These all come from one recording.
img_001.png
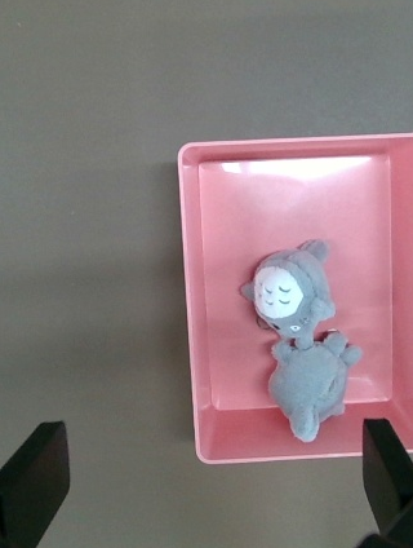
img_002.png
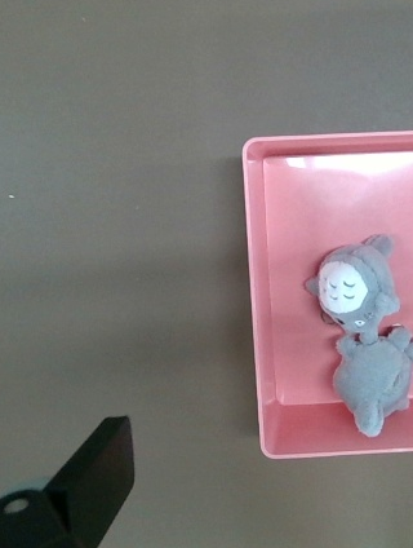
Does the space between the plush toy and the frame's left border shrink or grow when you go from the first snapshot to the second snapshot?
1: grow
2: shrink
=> 1
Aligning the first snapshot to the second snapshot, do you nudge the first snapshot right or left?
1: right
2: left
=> 1
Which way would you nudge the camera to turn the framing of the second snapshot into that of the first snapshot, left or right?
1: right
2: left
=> 1
